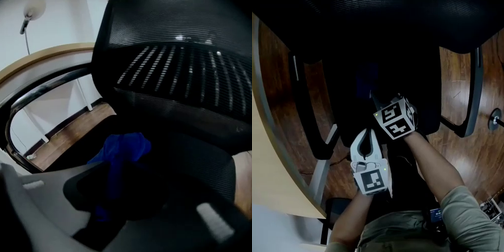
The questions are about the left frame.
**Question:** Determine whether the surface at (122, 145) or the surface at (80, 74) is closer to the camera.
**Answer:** surface at (122, 145)

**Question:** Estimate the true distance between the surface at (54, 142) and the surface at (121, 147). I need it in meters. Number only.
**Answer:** 1.218

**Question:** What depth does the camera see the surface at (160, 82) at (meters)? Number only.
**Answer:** 0.141

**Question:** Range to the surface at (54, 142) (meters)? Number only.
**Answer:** 0.802

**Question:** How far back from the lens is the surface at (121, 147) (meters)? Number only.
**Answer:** 0.113

